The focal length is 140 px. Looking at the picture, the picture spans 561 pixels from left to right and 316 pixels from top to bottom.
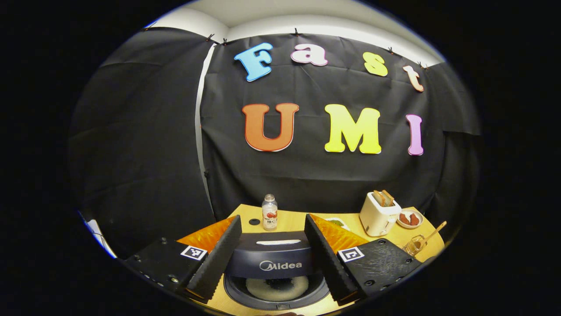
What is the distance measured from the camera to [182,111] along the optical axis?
637 millimetres

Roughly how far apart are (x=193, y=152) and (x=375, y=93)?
120.6 cm

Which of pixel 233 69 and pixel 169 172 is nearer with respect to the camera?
pixel 169 172

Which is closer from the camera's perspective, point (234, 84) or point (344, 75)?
point (344, 75)

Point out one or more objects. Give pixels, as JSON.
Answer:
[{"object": "rice cooker", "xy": [275, 274]}]

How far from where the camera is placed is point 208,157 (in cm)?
82.6

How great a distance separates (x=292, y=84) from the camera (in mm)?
709

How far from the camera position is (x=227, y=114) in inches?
30.87

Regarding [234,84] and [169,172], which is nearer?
[169,172]

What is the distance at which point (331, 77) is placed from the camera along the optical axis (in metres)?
0.663

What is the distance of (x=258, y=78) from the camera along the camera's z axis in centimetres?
72.3

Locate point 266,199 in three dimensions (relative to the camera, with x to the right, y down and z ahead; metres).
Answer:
(-0.053, 0.173, 0.520)

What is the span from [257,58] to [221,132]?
0.617 meters

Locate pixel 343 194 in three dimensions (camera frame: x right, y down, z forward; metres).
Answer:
(0.370, 0.232, 0.742)

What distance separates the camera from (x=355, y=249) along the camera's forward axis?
0.062 meters

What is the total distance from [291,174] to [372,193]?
45.4 centimetres

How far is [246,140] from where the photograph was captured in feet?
2.599

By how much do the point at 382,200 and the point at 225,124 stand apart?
94.0 centimetres
